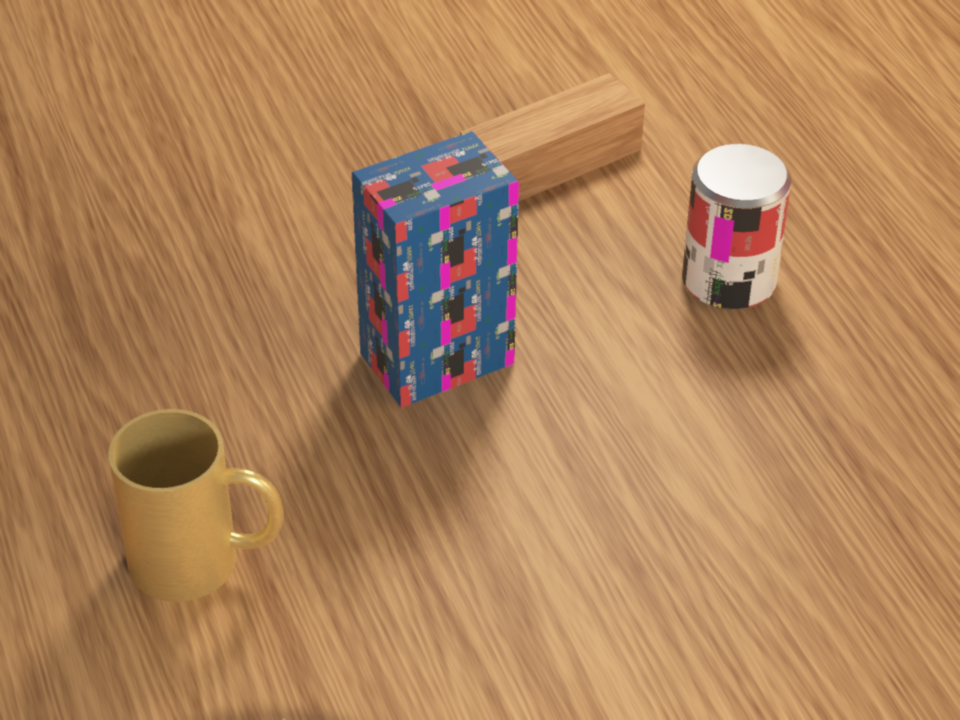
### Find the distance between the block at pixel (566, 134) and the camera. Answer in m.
The depth is 1.63 m.

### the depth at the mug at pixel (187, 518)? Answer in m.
Looks like 1.29 m.

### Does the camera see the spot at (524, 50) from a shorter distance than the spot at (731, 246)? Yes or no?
no

